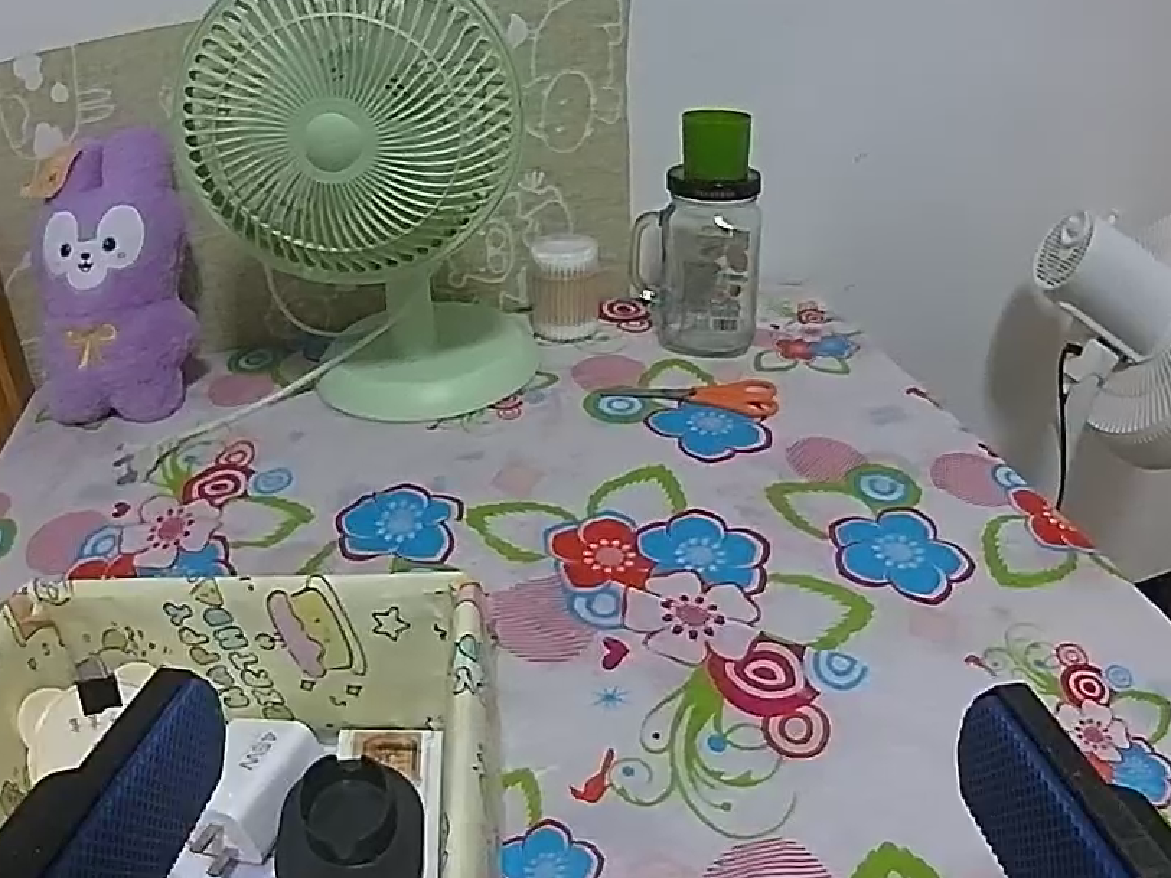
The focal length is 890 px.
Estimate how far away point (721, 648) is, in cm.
42.0
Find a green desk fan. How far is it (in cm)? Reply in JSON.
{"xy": [354, 167], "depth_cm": 48.5}
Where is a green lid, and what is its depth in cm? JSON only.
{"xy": [718, 144], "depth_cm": 62.0}
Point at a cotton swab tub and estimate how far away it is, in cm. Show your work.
Position in the image: (566, 287)
Opposite edges: (564, 235), (564, 342)
Apparent span = 342 − 235 = 107 px
Real span ≈ 8.7 cm
Distance = focal length × real span / apparent span = 890 × 8.7 / 107 = 72.4 cm
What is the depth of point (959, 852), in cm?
30.6
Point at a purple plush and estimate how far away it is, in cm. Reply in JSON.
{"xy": [111, 283], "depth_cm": 58.7}
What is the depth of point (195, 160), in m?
0.503
